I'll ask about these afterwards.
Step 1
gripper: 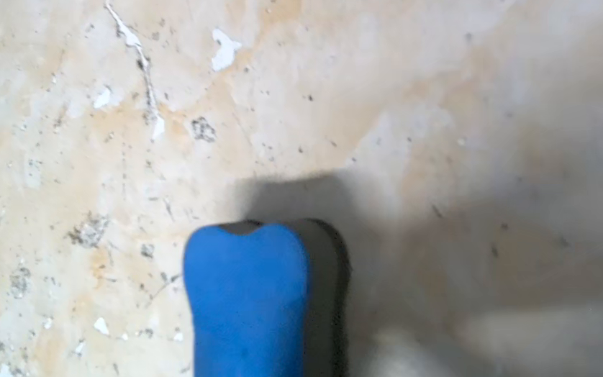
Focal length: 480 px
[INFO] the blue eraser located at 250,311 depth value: 106 mm
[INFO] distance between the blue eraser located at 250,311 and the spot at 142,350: 74 mm
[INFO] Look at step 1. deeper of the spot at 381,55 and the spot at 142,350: the spot at 142,350
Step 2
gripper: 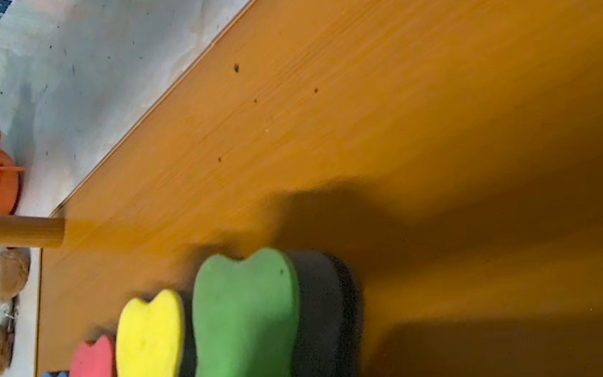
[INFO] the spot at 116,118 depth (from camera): 248 mm
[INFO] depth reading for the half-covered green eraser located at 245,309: 103 mm
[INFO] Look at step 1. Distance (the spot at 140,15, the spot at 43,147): 73 mm
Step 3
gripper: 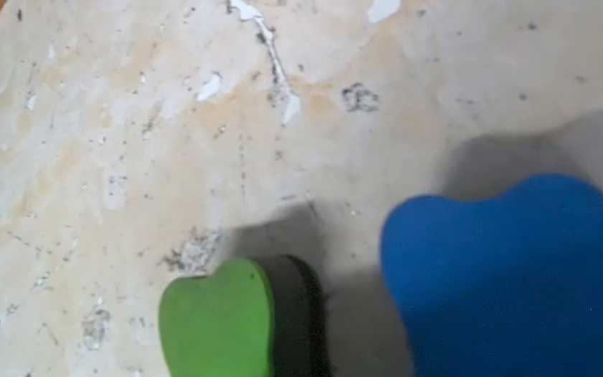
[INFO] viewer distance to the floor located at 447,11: 105 mm
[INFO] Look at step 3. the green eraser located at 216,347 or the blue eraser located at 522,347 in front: the blue eraser
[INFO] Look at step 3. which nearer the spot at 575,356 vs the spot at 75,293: the spot at 575,356
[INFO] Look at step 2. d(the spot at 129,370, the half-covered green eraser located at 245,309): 60 mm
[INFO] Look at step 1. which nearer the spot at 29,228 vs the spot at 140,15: the spot at 140,15
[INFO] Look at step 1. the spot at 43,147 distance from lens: 188 mm
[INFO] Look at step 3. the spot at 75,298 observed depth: 175 mm
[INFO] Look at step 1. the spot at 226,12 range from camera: 136 mm
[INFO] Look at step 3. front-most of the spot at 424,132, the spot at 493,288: the spot at 493,288
